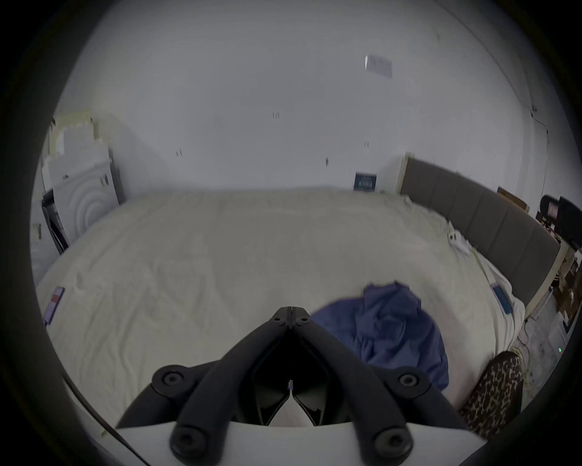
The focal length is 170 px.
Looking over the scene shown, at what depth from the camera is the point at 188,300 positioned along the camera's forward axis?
0.313m

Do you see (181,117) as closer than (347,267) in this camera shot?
No

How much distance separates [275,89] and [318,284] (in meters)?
1.045

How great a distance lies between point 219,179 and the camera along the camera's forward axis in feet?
3.344

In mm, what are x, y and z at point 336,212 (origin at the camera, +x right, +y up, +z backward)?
(193, 92, -723)

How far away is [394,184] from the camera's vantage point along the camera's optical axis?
3.797ft

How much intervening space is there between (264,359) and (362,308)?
1.067 feet

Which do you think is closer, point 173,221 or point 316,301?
point 316,301

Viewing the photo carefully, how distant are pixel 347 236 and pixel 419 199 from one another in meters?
0.724

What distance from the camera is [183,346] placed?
0.743 ft

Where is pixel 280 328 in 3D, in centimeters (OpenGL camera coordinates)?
(-0.6, -5.1, -8.3)

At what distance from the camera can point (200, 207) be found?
0.718m

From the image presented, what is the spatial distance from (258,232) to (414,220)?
2.342 feet

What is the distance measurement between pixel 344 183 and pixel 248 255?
923mm

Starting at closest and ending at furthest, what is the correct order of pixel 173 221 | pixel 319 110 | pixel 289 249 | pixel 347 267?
pixel 347 267 → pixel 289 249 → pixel 173 221 → pixel 319 110

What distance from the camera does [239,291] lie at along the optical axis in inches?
13.94

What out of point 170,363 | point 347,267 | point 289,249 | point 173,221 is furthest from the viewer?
point 173,221

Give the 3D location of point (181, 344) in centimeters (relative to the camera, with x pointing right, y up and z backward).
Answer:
(-20.0, -20.3, -22.9)

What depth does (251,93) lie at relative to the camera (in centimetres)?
77.0

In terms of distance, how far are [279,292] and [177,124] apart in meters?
1.156

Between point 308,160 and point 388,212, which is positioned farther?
point 308,160

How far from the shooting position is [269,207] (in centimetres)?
74.1

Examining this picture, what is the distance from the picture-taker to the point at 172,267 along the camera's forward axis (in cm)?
38.6
